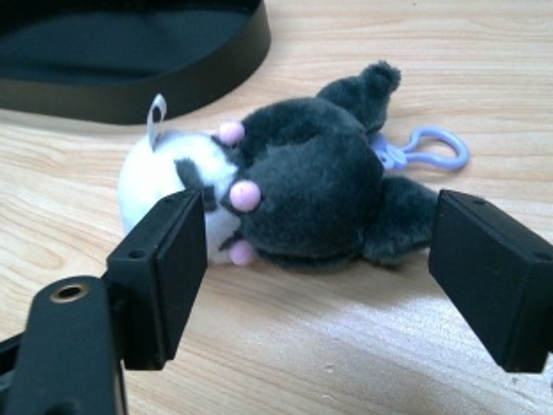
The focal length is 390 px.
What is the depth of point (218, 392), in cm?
13.3
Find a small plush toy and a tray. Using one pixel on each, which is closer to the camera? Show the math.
Small plush toy: at (309, 210), depth ≈ 13.2 cm
Tray: at (71, 54), depth ≈ 31.8 cm
Depths: 13.2 < 31.8
Closer: small plush toy
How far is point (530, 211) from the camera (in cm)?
15.4
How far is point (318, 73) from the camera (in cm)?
24.1
